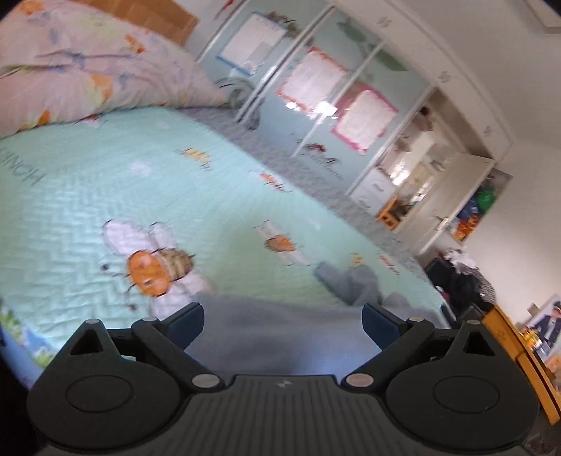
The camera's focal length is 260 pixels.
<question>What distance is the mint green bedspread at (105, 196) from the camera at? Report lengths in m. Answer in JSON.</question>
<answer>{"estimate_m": 0.32}</answer>
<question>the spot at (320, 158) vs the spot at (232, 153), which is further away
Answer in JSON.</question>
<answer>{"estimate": "spot at (320, 158)"}</answer>
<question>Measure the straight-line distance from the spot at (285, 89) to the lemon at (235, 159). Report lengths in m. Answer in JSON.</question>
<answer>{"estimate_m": null}</answer>
